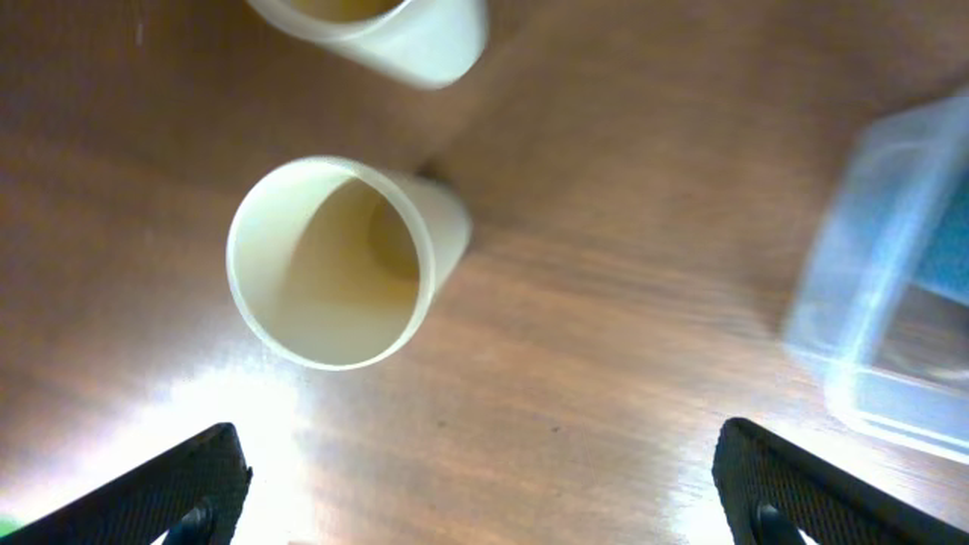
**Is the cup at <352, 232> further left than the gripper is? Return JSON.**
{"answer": true}

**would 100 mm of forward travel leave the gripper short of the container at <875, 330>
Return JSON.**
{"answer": true}

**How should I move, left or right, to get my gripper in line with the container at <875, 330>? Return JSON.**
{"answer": "right"}

